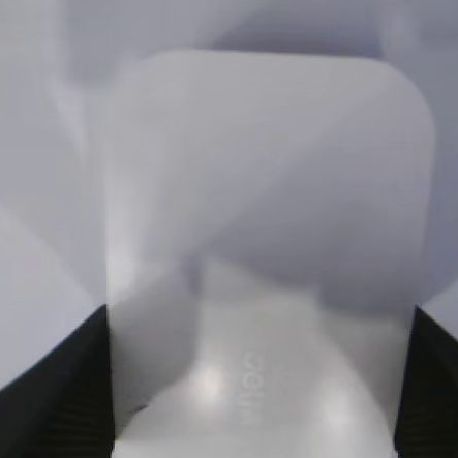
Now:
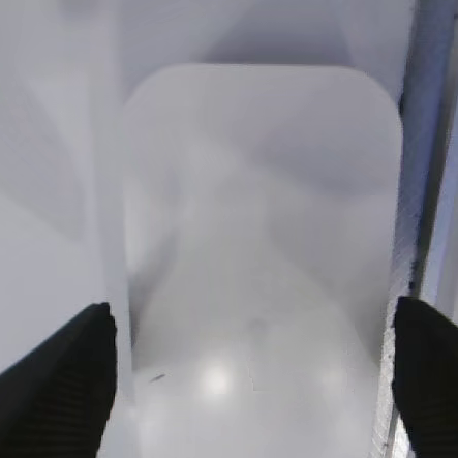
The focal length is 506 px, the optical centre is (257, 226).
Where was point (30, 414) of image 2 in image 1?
on the gripper
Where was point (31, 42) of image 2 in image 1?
out of view
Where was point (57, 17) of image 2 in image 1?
out of view
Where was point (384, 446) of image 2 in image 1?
out of view
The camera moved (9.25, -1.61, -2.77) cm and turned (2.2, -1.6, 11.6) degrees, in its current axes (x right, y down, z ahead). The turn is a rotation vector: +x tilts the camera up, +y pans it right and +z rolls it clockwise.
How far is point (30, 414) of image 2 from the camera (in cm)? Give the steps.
In image 1: it moves with the camera, so can't triangulate
Estimated depth: about 7.6 cm
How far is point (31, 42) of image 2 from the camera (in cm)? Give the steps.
In image 1: out of view, so can't triangulate
Estimated depth: about 13.6 cm
